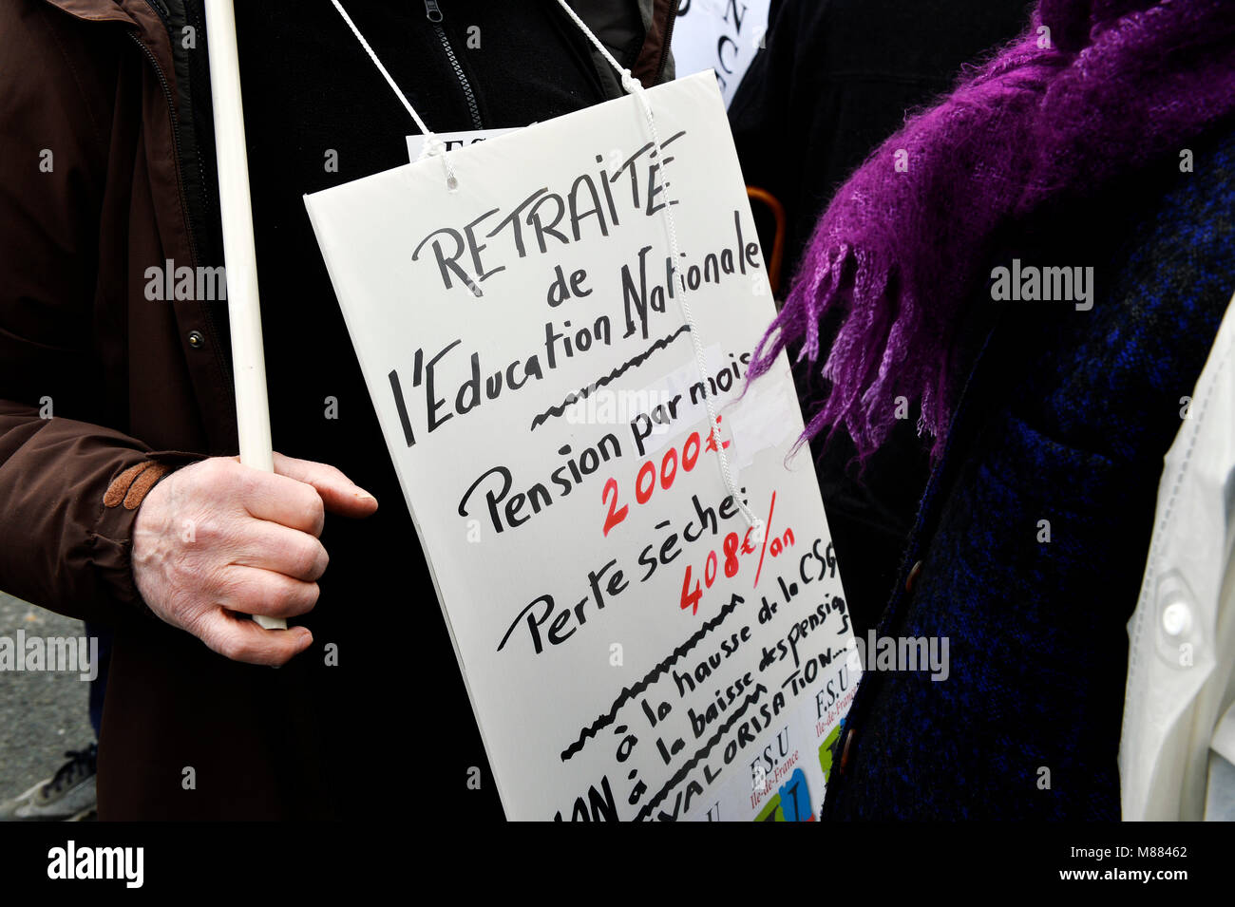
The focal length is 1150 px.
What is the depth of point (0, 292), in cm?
66.6
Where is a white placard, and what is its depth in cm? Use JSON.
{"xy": [603, 462], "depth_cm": 69.8}
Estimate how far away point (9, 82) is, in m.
0.655
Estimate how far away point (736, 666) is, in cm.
77.8
